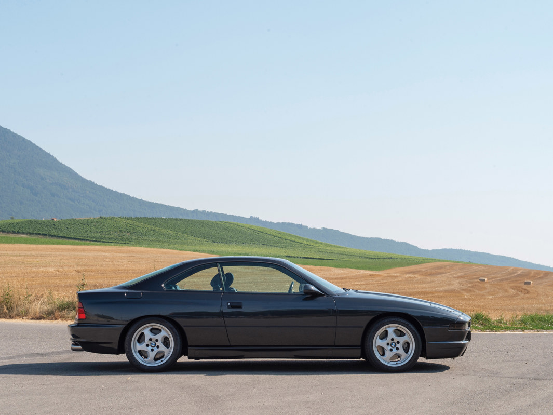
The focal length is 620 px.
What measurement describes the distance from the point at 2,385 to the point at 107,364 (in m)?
1.74

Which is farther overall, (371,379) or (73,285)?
(73,285)

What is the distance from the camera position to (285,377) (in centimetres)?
697

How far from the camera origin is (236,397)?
5.91 metres

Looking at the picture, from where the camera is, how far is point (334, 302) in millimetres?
7426

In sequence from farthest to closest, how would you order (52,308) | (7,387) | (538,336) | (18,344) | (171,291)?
(52,308), (538,336), (18,344), (171,291), (7,387)

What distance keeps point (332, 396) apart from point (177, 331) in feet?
7.47

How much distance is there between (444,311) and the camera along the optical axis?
7608 mm

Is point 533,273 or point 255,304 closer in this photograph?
point 255,304

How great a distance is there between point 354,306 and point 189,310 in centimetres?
198

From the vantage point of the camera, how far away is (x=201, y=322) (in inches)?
289

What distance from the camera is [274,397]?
5930 mm

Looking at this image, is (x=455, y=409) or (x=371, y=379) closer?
(x=455, y=409)

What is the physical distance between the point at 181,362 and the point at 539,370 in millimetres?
4523

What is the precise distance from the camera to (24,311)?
44.7 ft

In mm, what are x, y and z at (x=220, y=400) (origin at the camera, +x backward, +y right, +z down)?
(-5799, -528, 1819)

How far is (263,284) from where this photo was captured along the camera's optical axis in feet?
25.2

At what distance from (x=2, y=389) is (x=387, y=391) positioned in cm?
392

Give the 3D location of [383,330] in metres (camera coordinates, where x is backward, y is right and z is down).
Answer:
(-7.42, 1.29, 1.48)

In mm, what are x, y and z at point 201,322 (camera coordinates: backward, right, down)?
(-7342, -892, 1369)

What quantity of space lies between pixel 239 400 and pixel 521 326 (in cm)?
909

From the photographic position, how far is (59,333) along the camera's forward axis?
427 inches

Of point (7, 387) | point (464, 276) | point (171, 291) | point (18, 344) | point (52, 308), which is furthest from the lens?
point (464, 276)
